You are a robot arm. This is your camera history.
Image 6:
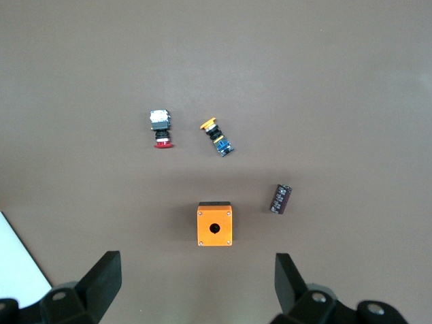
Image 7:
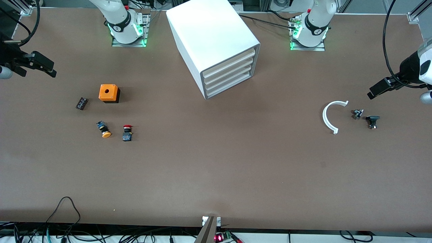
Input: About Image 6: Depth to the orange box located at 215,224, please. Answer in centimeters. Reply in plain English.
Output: The camera sees the orange box located at 215,224 at a depth of 55.5 cm.
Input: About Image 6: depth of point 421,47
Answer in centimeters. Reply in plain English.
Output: In camera coordinates, point 421,47 has a depth of 55.2 cm.
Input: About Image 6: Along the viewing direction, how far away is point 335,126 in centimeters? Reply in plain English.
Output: Point 335,126 lies at roughly 57.7 cm from the camera.
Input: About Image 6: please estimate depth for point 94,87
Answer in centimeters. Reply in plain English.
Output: The camera sees point 94,87 at a depth of 56.4 cm.
